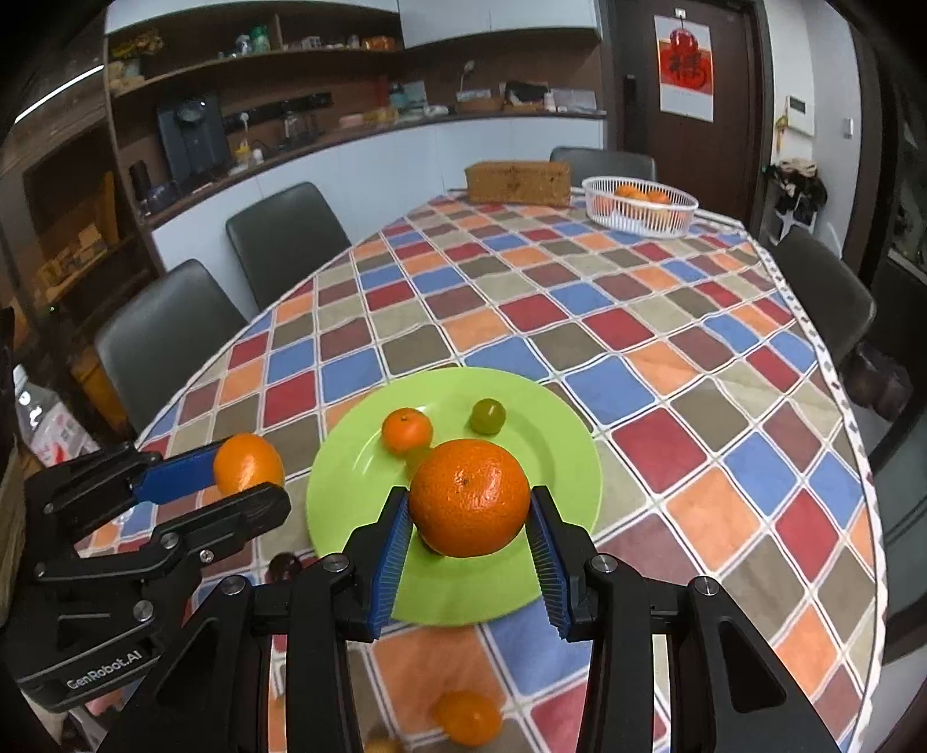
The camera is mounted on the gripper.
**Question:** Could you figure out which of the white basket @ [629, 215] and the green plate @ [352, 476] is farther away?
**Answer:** The white basket is further away.

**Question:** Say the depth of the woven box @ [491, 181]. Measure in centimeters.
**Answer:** The depth is 75.5 centimeters.

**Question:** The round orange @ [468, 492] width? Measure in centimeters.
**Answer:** 3.8 centimeters, roughly.

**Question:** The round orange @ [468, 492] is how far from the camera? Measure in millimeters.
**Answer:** I'd say 103 millimeters.

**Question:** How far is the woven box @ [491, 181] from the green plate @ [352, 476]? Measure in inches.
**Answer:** About 30.7 inches, straight-line.

